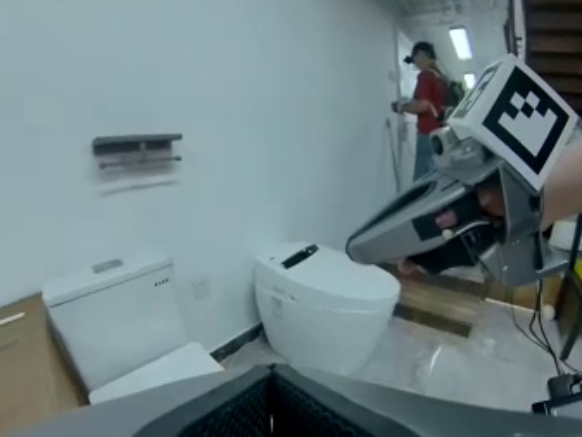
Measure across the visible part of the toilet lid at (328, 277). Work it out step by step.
Real span ≈ 61.8 cm
Opposite edges: (260, 260), (397, 294)
Apparent span = √((397 - 260)² + (294 - 260)²) = 141 px
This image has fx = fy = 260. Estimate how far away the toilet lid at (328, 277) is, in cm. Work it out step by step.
Distance from the camera = focal length × real span / apparent span = 260 × 61.8 / 141 = 114.0 cm
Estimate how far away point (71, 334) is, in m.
0.556
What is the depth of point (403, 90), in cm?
264.1
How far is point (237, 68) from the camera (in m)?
1.084
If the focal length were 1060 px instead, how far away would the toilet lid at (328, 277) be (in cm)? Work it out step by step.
Distance from the camera = focal length × real span / apparent span = 1060 × 61.8 / 141 = 464.6 cm
